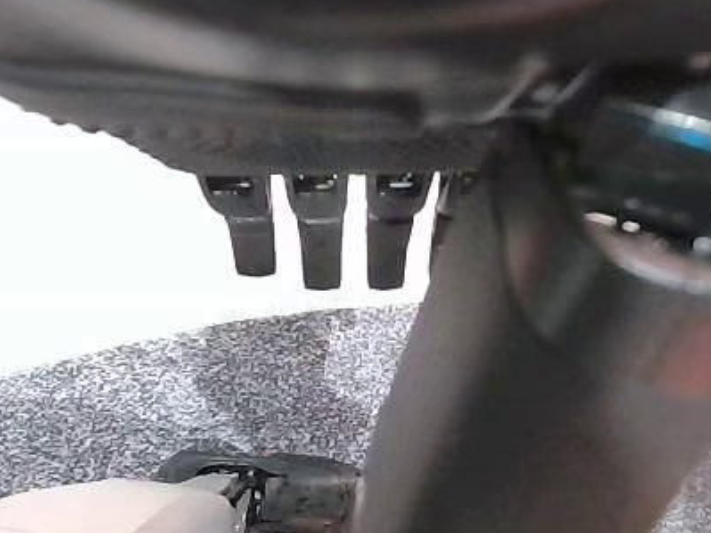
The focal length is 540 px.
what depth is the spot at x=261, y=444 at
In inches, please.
From the viewpoint of this photo, the spot at x=261, y=444 is 18.7 inches away.
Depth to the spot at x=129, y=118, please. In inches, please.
The depth of the spot at x=129, y=118 is 2.6 inches.
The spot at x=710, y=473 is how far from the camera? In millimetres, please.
The spot at x=710, y=473 is at a depth of 539 millimetres.
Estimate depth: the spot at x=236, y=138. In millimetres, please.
The spot at x=236, y=138 has a depth from the camera of 72 millimetres.
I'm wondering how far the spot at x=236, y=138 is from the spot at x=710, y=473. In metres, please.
The actual distance between the spot at x=710, y=473 and the spot at x=236, y=138 is close to 0.647 metres.
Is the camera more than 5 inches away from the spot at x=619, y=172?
nope
